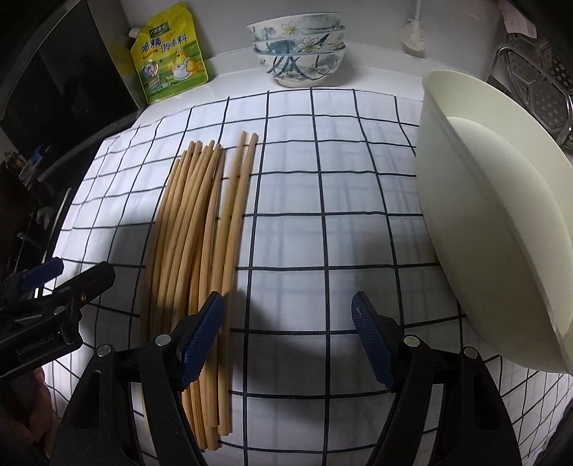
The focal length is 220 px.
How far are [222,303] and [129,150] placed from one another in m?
0.241

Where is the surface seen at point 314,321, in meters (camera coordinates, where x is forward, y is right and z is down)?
(0.120, 0.016, 0.044)

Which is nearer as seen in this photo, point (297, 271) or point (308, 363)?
point (308, 363)

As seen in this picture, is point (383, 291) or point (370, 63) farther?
point (370, 63)

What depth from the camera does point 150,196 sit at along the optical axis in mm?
174

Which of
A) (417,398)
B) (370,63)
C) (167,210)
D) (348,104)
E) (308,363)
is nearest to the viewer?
(417,398)

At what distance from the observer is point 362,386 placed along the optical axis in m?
0.101

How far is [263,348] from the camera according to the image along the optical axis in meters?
0.116

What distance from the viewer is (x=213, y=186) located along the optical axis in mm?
165

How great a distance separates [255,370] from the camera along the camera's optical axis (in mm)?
110

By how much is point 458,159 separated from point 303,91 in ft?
0.614

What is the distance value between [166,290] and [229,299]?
1.87 inches

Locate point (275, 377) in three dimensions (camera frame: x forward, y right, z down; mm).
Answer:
(108, -7, 75)

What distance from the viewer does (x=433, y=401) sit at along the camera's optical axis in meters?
0.089

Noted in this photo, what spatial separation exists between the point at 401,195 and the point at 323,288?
94 mm

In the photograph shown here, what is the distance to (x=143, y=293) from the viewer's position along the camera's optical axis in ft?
0.437

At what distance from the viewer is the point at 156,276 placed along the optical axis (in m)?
0.136
